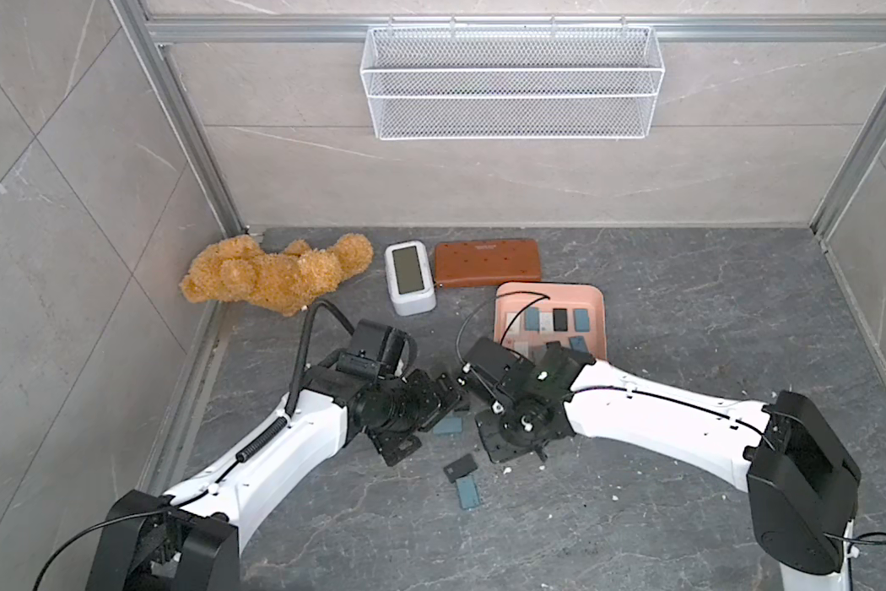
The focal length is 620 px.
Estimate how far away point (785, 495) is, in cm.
46.3
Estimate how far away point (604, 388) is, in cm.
58.7
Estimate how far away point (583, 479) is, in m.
0.91
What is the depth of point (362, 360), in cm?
69.4
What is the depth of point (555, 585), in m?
0.82
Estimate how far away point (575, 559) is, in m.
0.84
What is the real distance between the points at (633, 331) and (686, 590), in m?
0.42
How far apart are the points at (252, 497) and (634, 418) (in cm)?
32.7
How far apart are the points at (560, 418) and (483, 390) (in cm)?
10.4
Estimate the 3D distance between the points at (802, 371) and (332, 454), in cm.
79.8
